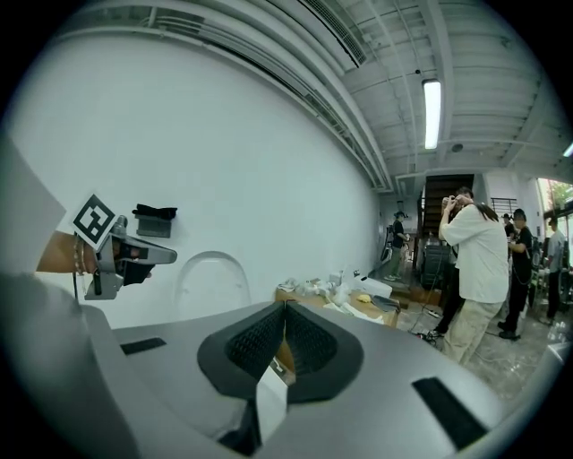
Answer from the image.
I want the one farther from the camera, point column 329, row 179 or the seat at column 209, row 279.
Point column 329, row 179, I'd say.

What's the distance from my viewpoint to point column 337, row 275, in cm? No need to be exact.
Looks like 135 centimetres.

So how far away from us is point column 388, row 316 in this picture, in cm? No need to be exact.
I'd say 62 centimetres.

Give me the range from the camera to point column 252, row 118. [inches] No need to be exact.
Point column 252, row 118 sits about 34 inches away.

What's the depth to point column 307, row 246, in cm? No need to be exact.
130 centimetres or so.

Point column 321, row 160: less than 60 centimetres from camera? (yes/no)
No.

